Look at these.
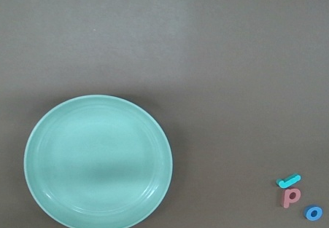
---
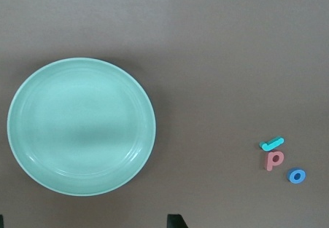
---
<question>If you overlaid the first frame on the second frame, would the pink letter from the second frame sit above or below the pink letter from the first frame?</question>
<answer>Above</answer>
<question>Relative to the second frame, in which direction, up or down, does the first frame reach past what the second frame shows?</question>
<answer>Up</answer>
